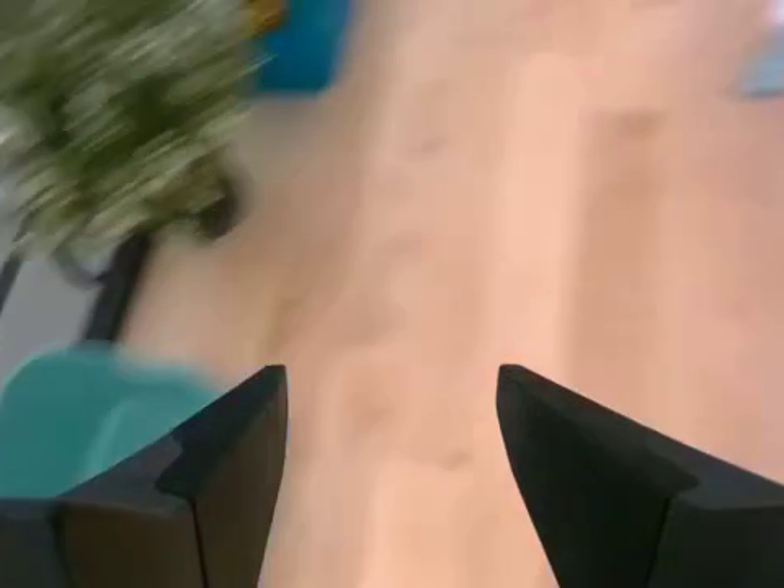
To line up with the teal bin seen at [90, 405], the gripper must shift left.
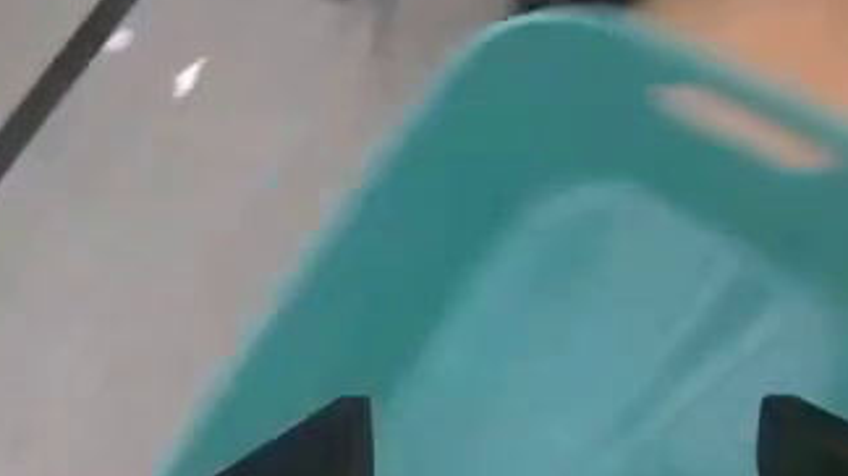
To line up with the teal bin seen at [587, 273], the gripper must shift right.
